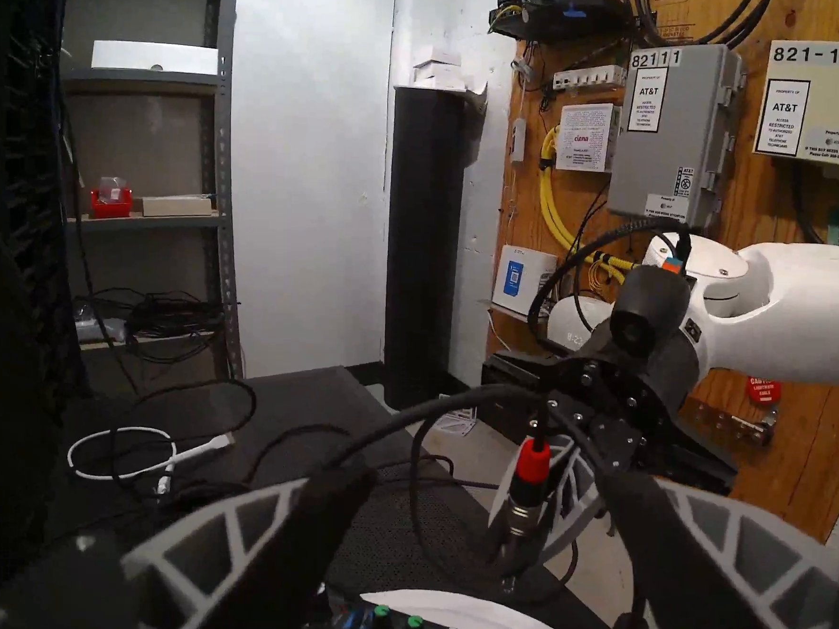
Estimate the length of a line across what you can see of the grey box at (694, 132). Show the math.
True size ≈ 24.8 cm
Opposite edges: (621, 120), (735, 140)
Size in pixels = √((735 - 621)² + (140 - 120)²) = 116 px
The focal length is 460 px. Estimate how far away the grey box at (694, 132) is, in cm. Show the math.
Distance = focal length · true size / size in pixels = 460 · 24.8 / 116 = 98.3 cm
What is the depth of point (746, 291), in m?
0.319
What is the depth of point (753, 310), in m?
0.304
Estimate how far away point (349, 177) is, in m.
1.714
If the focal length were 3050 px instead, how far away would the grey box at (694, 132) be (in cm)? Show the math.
Distance = focal length · true size / size in pixels = 3050 · 24.8 / 116 = 652.1 cm
